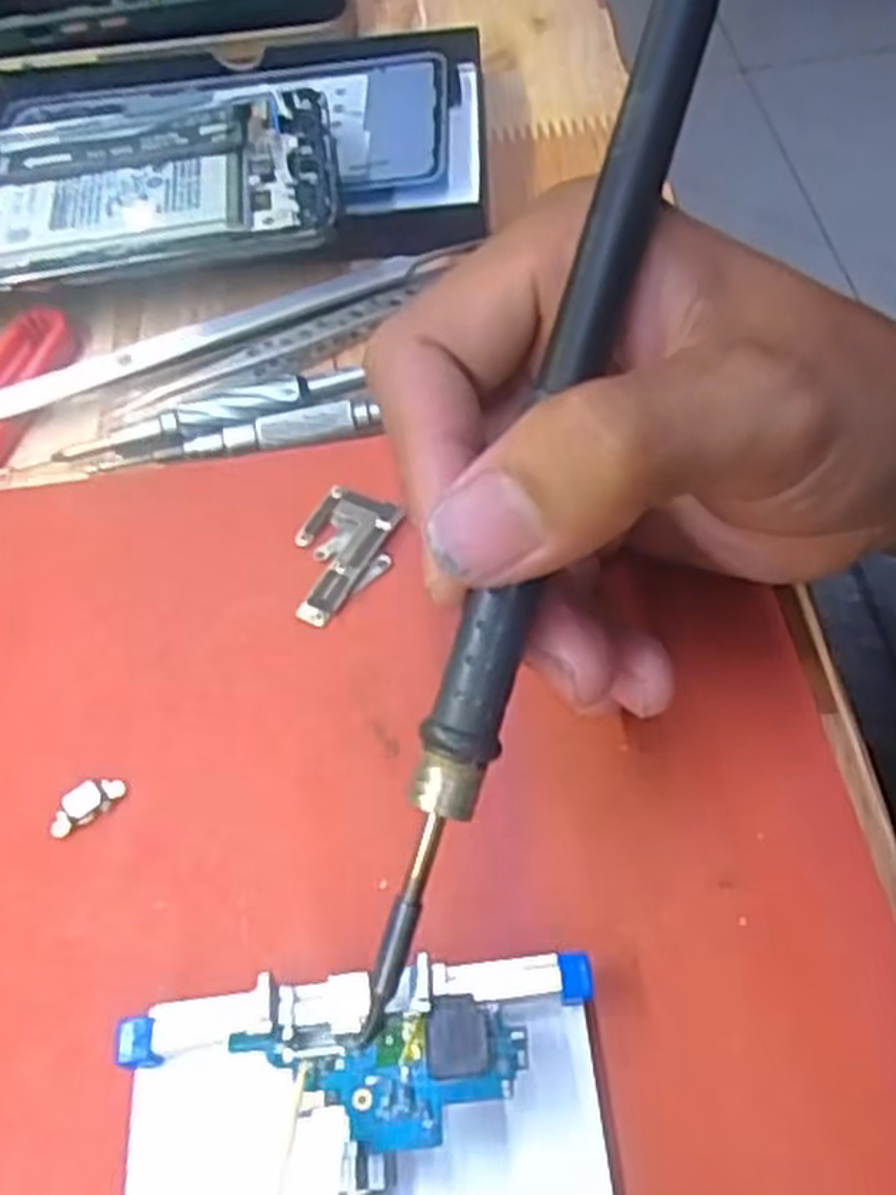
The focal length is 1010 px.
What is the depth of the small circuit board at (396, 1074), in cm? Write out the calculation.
Opposite edges: (231, 1052), (483, 1005)
Actual size ~ 4.2 cm
Size in the image = sqrt((483 - 231)**2 + (1052 - 1005)**2) = 256 px
Distance from the camera = focal length * actual size / size in the image = 1010 * 4.2 / 256 = 16.6 cm
